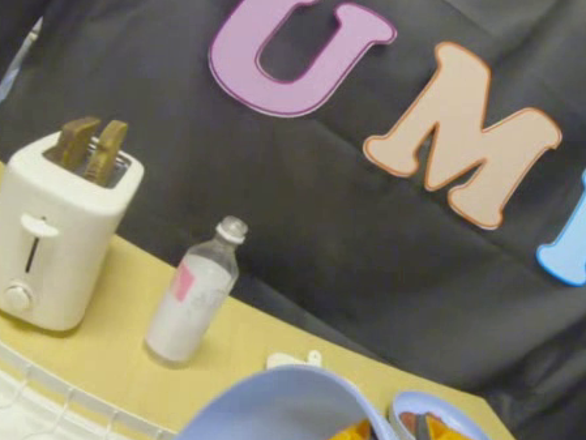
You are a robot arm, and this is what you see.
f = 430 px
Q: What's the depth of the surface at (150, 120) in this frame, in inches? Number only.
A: 31.3
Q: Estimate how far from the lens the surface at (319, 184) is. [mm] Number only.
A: 816
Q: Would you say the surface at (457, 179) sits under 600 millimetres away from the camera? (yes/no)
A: No.
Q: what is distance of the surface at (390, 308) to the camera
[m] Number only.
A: 0.852
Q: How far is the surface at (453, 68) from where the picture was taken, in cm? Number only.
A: 77.7
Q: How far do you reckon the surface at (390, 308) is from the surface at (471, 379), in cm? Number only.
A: 28.1
